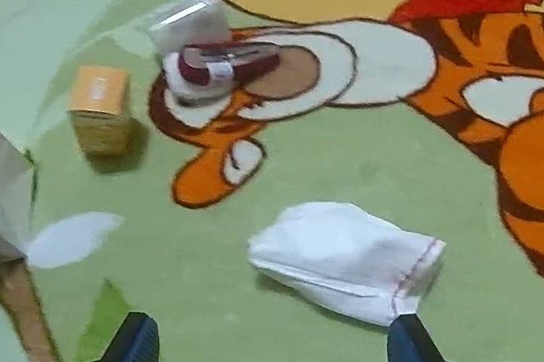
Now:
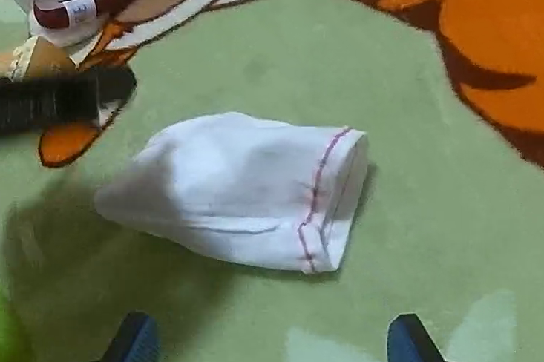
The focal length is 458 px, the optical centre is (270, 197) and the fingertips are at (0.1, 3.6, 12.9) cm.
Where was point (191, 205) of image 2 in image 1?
[321, 270]
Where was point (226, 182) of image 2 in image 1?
[352, 260]
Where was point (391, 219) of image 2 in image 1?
[446, 300]
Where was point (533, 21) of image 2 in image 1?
out of view
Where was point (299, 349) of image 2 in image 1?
out of view
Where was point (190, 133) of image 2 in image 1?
[322, 214]
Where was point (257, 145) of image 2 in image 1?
[378, 239]
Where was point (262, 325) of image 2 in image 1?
[352, 360]
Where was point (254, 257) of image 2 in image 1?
[357, 312]
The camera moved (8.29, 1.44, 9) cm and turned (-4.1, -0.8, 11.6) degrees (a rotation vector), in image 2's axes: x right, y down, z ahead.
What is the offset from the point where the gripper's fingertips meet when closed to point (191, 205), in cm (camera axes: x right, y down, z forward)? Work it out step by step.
In image 1: (321, 270)
Lens distortion: small
Without the rotation = (321, 270) rotated by (4.1, 0.8, -11.6) degrees = (337, 225)
Parallax in x = 337 - 191 = 146 px
Pixels from centre = 337 - 270 = 67 px
Depth = (focal length · move right - pixels from centre · move ahead) / parallax = (458 · 8.29 - 67 · 9) / 146 = (3796.82 - 603) / 146 = 3193.82 / 146 = 21.9 cm
Right of the camera = (x - centre x) · depth / focal length = (191 - 270) · 21.9 / 458 = -3.8 cm
Down from the camera = (y - centre y) · depth / focal length = (205 - 197) · 21.9 / 458 = 0.4 cm
Offset = (right, down, depth) - fingertips = (-3.8, 0.4, 21.9) - (0.1, 3.6, 12.9) = (-3.9, -3.2, 9.0) cm
If I closed now, would that point be between the fingertips? no
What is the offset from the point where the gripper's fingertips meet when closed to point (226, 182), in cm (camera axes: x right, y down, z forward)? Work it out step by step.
In image 1: (352, 260)
Lens distortion: small
Without the rotation = (352, 260) rotated by (4.1, 0.8, -11.6) degrees = (366, 209)
Parallax in x = 366 - 226 = 140 px
Pixels from centre = 366 - 270 = 96 px
Depth = (focal length · move right - pixels from centre · move ahead) / parallax = (458 · 8.29 - 96 · 9) / 140 = (3796.82 - 864) / 140 = 2932.82 / 140 = 20.9 cm
Right of the camera = (x - centre x) · depth / focal length = (226 - 270) · 20.9 / 458 = -2.0 cm
Down from the camera = (y - centre y) · depth / focal length = (182 - 197) · 20.9 / 458 = -0.7 cm
Offset = (right, down, depth) - fingertips = (-2.0, -0.7, 20.9) - (0.1, 3.6, 12.9) = (-2.1, -4.3, 8.0) cm
If I closed now, would that point be between the fingertips? no
